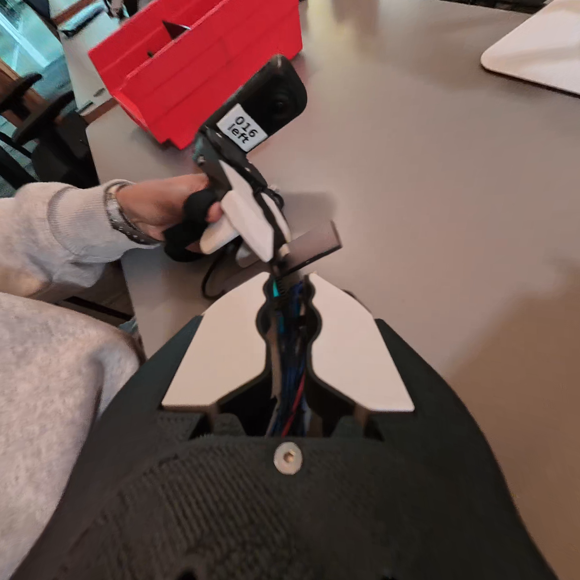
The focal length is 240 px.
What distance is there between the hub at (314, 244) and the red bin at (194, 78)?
33.5 cm.
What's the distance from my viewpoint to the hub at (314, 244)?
16.6 cm.
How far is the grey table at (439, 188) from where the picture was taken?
22.8 cm.
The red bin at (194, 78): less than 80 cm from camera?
Yes.
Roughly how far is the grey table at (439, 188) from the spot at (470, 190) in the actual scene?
2.5 cm.
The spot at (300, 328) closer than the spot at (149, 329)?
Yes.
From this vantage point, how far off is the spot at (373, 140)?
27.8 cm.
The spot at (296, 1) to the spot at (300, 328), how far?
46.6 cm.
